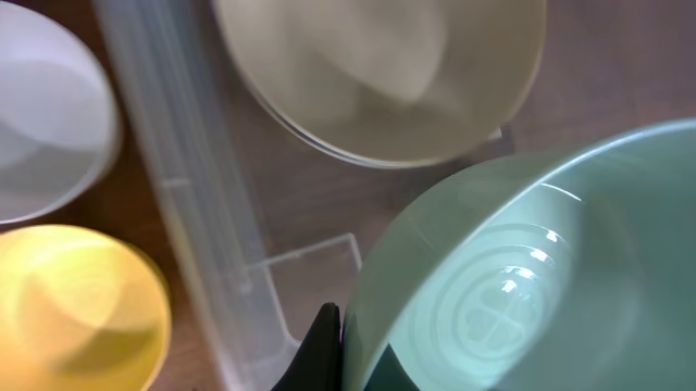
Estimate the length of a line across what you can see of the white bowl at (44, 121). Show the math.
Actual span ≈ 10.9 cm
Edges: (60, 26), (60, 206)
Span in pixels = 206 - 26 = 180 px
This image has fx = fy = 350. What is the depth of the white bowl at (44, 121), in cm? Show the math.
Distance = focal length · actual span / span in pixels = 350 · 10.9 / 180 = 21.2 cm
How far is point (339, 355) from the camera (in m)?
0.074
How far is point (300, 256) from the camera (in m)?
0.269
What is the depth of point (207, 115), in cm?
25.3
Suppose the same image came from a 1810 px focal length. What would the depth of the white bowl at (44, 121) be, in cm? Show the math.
Distance = focal length · actual span / span in pixels = 1810 · 10.9 / 180 = 109.6 cm
